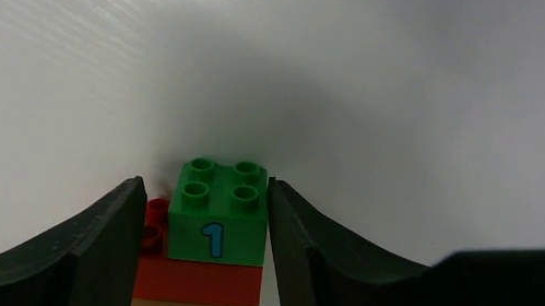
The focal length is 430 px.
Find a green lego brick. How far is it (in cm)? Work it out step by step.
Location: (218, 201)
Edge pixels: (170, 208), (267, 215)
Apparent size = √((267 − 170)² + (215 − 208)²) = 97 px
Real size ≈ 3.0 cm
Distance = focal length × real size / apparent size = 430 × 3.0 / 97 = 13.3 cm
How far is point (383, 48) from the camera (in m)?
0.136
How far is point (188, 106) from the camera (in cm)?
15.1
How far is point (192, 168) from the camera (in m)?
0.149
